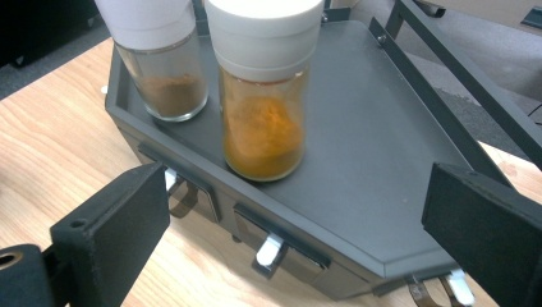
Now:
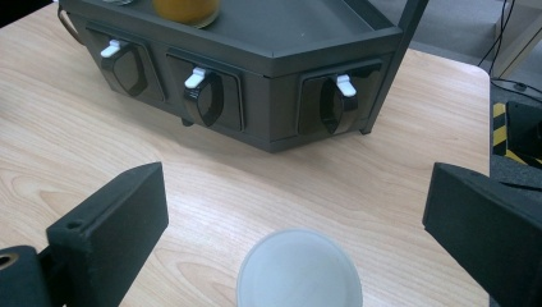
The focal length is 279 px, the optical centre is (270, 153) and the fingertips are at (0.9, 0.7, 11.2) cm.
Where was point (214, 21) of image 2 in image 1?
[293, 171]
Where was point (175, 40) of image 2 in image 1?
[248, 204]
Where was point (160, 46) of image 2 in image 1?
[226, 197]
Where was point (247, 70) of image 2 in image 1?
[336, 262]
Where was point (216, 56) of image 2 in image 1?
[297, 234]
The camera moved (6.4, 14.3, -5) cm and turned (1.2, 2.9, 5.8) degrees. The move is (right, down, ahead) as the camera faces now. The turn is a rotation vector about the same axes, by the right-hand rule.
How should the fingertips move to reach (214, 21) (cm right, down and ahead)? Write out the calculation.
Match in image 1: (293, 171)
Lens distortion: small
Corrected for the turn = (293, 171) rotated by (-1.2, -2.9, -5.8) degrees = (281, 175)
Disparity in y = 175 − 21 = 154 px
Pixels from centre = 175 − 153 = 22 px
Depth = (focal length × move down − pixels from centre × move ahead) / disparity = (279 × 14.3 − 22 × (-5)) / 154 = (3989.7 − (-110)) / 154 = 4099.7 / 154 = 26.6 cm
Right of the camera = (x − centre x) × depth / focal length = (214 − 270) × 26.6 / 279 = -5.3 cm
Down from the camera = (y − centre y) × depth / focal length = (21 − 153) × 26.6 / 279 = -12.6 cm
Offset = (right, down, depth) − fingertips = (-5.3, -12.6, 26.6) − (0.9, 0.7, 11.2) = (-6.2, -13.3, 15.4) cm
Would the fingertips close on that exact spot? no
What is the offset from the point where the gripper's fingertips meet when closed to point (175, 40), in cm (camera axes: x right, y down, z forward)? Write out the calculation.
Match in image 1: (248, 204)
Lens distortion: small
Corrected for the turn = (248, 204) rotated by (-1.2, -2.9, -5.8) degrees = (239, 213)
Disparity in y = 213 − 40 = 173 px
Pixels from centre = 213 − 153 = 60 px
Depth = (focal length × move down − pixels from centre × move ahead) / disparity = (279 × 14.3 − 60 × (-5)) / 173 = (3989.7 − (-300)) / 173 = 4289.7 / 173 = 24.8 cm
Right of the camera ≈ -8.5 cm
Down from the camera ≈ -10.2 cm
Offset = (right, down, depth) − fingertips = (-8.5, -10.2, 24.8) − (0.9, 0.7, 11.2) = (-9.4, -10.9, 13.6) cm
Would the fingertips close on that exact spot? no
